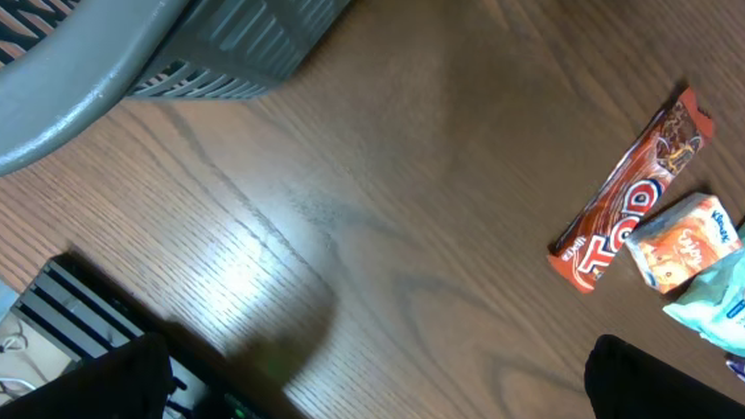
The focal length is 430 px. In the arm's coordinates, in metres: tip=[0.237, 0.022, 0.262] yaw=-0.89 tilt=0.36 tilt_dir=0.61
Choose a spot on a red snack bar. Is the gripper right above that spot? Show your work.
Red snack bar: pixel (678, 134)
Spot straight below the gripper: (366, 214)
Error right in the image ~ 0.244 m
Error up in the image ~ 0.069 m
Image right, in the arm's axes = (cos(yaw), sin(yaw)) = (cos(-0.89), sin(-0.89)) = (0.629, -0.777)
Image up, in the arm's axes = (-sin(yaw), cos(yaw)) = (0.777, 0.629)
Move = error right * image right + error up * image up = 0.244 * (0.629, -0.777) + 0.069 * (0.777, 0.629) = (0.207, -0.146) m
Target = tip + move = (0.237, 0.022) + (0.207, -0.146) = (0.444, -0.124) m
Length of the move = sqrt(0.207**2 + (-0.146)**2) = 0.253 m
Lined up (within 0.02 m)? 0.253 >= 0.02, so no
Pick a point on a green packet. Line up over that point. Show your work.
Green packet: pixel (736, 290)
Spot straight below the gripper: (366, 214)
Error right in the image ~ 0.292 m
Error up in the image ~ -0.053 m
Image right, in the arm's axes = (cos(yaw), sin(yaw)) = (cos(-0.89), sin(-0.89)) = (0.629, -0.777)
Image up, in the arm's axes = (-sin(yaw), cos(yaw)) = (0.777, 0.629)
Move = error right * image right + error up * image up = 0.292 * (0.629, -0.777) + (-0.053) * (0.777, 0.629) = (0.142, -0.260) m
Target = tip + move = (0.237, 0.022) + (0.142, -0.260) = (0.379, -0.238) m
Length of the move = sqrt(0.142**2 + (-0.260)**2) = 0.296 m
Lined up already (within 0.02 m)? 0.296 >= 0.02, so no
